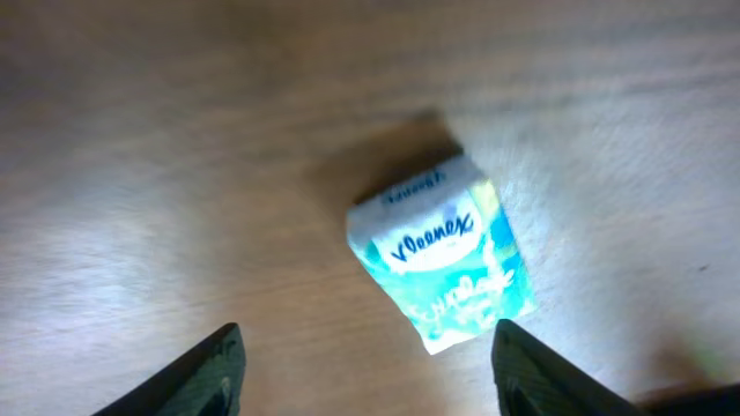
Operator: What left-right shift would put the TCP in line with the teal-and-white Kleenex tissue pack, in cm?
Robot: 2 centimeters right
